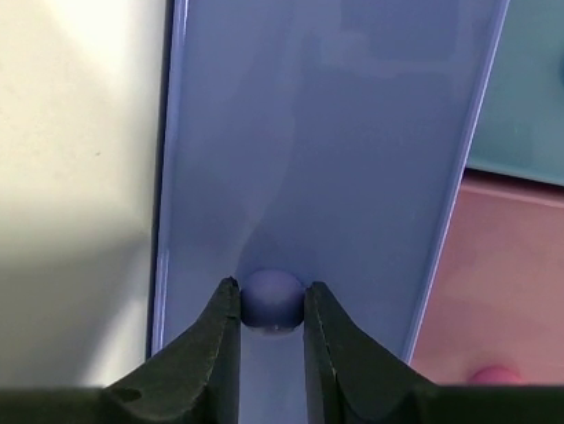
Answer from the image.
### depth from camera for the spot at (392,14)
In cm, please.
12.3

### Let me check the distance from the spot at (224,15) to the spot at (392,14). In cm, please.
3.9

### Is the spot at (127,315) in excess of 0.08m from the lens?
yes

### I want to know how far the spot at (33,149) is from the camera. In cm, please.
8.8

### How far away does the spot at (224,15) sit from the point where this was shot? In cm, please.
12.7

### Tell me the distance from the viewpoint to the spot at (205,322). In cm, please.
10.8

